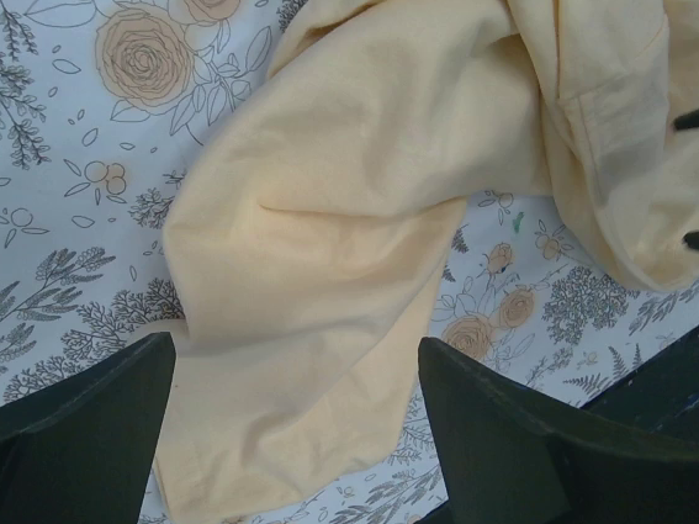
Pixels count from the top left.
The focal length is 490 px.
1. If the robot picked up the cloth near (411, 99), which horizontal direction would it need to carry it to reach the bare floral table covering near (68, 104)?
left
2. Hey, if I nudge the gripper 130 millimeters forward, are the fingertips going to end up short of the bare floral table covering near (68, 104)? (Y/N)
N
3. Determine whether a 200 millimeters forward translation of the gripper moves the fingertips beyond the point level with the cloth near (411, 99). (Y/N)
Y
